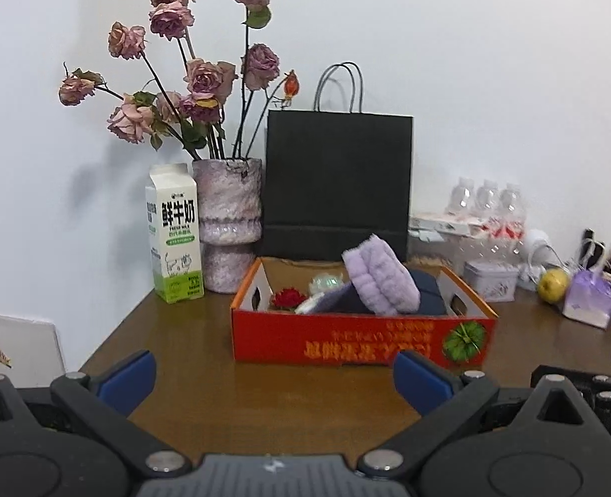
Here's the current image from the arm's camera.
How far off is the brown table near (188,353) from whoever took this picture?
Estimated at 45.1 centimeters.
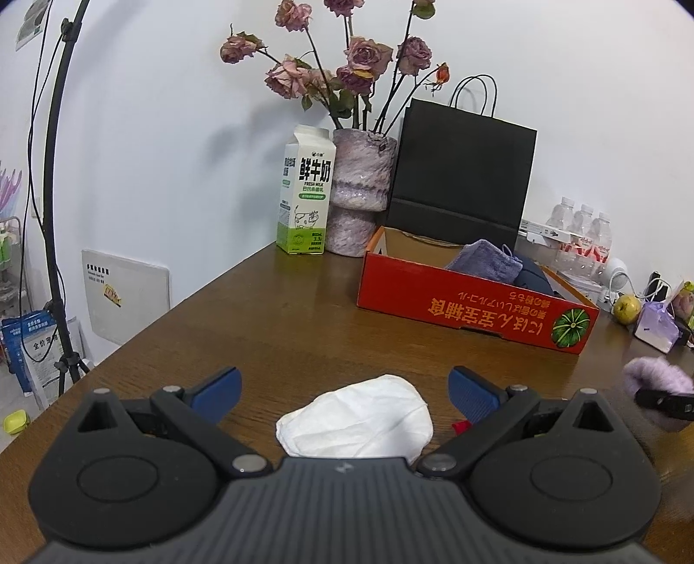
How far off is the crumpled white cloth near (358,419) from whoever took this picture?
Estimated at 20.0 centimeters.
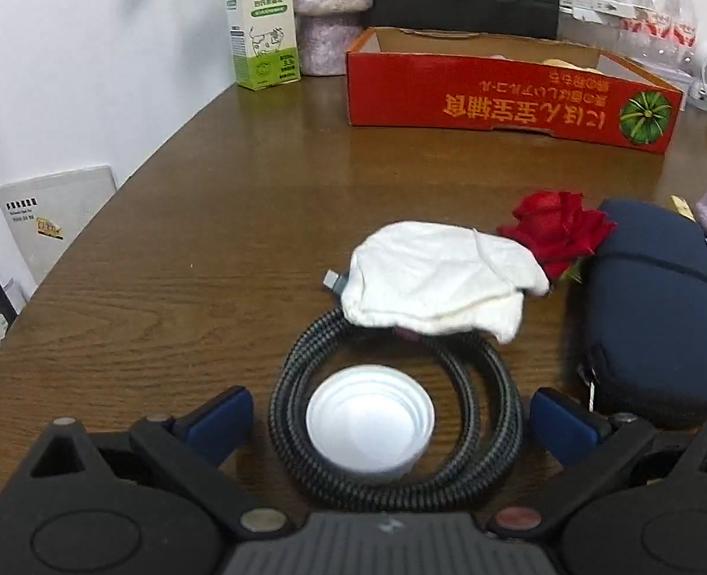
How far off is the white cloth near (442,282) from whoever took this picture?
Estimated at 14.9 centimeters.
